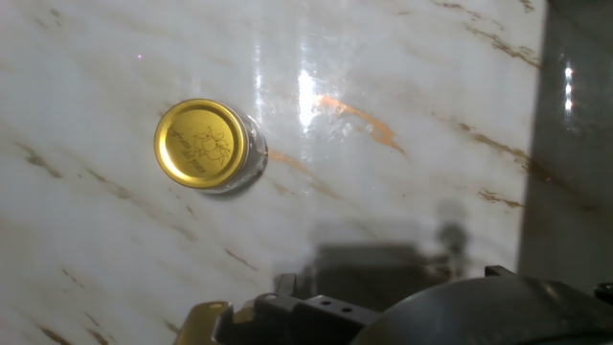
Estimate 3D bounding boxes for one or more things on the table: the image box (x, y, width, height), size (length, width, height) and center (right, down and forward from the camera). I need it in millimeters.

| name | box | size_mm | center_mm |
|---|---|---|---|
| glass jar with gold lid | [155, 100, 112, 94] | [78, 68, 91] | [-77, -22, 383] |

